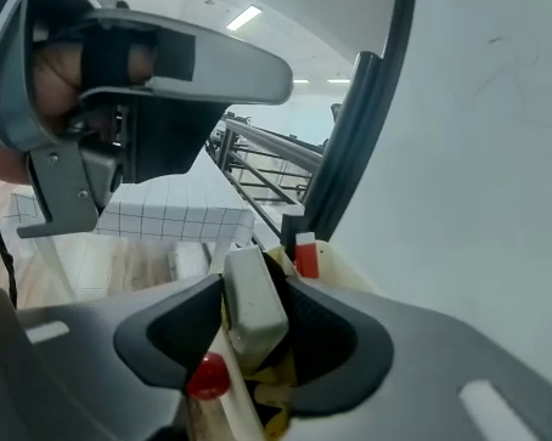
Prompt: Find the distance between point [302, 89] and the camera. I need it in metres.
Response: 4.520 metres

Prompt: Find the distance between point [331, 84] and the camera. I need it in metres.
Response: 3.944 metres

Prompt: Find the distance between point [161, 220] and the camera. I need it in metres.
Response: 0.560 metres

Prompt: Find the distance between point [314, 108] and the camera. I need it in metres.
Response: 4.467 metres

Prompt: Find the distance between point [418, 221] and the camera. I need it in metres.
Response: 0.109 metres

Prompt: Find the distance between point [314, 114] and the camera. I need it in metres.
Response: 4.517 metres

